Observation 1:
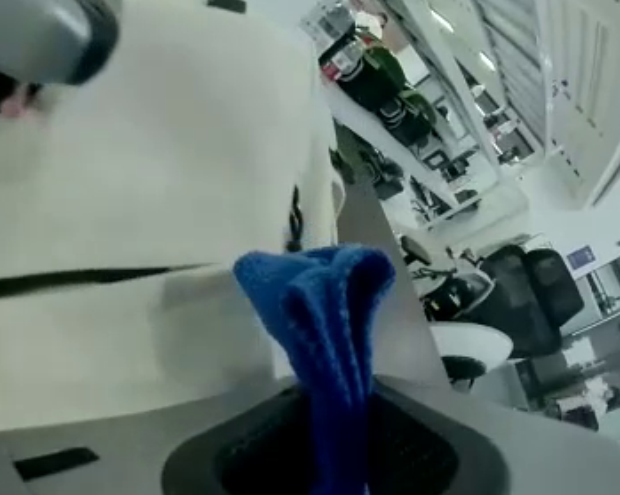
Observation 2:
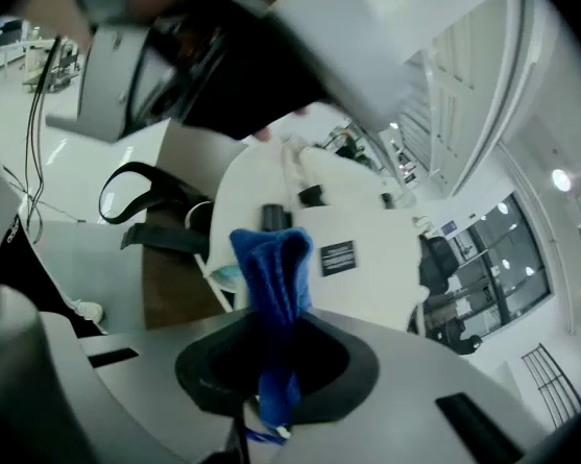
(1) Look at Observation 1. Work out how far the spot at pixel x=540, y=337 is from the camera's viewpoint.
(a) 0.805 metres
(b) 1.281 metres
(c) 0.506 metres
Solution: a
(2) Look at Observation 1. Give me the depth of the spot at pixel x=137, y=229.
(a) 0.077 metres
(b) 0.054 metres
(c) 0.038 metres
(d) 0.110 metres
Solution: d
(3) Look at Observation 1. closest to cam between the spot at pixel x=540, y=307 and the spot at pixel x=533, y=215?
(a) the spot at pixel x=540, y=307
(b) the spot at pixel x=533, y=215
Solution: a
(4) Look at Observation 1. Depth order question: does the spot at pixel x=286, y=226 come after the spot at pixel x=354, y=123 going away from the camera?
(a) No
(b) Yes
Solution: a
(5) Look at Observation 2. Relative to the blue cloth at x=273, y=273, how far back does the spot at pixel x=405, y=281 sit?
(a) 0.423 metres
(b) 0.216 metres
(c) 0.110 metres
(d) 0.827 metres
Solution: c
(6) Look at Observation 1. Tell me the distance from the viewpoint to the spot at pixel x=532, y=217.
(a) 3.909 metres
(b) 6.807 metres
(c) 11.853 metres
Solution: a
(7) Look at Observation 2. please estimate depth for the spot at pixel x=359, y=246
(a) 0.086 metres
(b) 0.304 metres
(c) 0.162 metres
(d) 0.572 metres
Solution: c
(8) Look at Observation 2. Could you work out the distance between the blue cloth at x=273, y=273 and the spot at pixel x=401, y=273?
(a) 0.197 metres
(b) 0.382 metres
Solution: a
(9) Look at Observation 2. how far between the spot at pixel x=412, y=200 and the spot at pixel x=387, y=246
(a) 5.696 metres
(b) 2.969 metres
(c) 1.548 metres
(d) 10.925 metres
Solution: a
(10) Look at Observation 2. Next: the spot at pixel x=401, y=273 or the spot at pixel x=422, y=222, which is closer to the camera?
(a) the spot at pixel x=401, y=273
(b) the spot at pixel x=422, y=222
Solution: a
